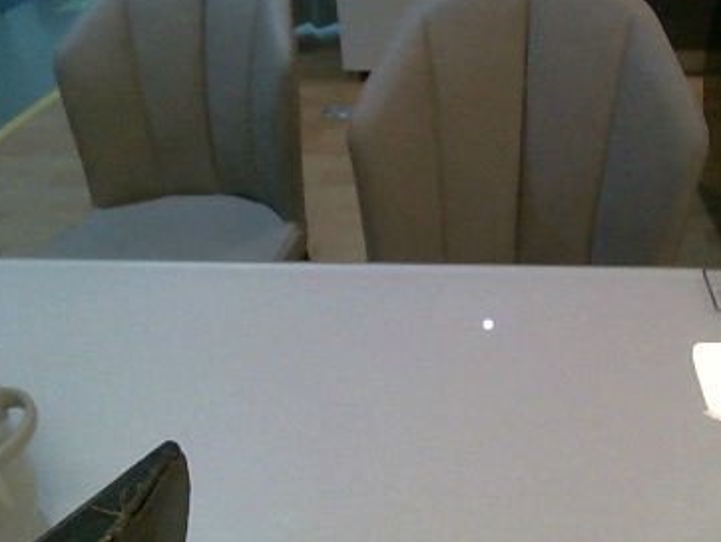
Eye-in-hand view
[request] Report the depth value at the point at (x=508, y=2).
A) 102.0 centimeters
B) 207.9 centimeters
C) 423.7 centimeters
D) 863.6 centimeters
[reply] A) 102.0 centimeters
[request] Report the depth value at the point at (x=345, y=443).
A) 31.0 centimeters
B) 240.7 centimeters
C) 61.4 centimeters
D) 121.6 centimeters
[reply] C) 61.4 centimeters
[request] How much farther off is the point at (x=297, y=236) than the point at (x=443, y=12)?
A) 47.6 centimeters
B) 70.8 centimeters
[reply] A) 47.6 centimeters
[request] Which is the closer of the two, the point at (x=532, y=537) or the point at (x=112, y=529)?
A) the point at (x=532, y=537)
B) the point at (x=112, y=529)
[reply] B) the point at (x=112, y=529)
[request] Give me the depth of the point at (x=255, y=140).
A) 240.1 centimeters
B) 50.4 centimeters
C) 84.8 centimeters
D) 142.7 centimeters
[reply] D) 142.7 centimeters
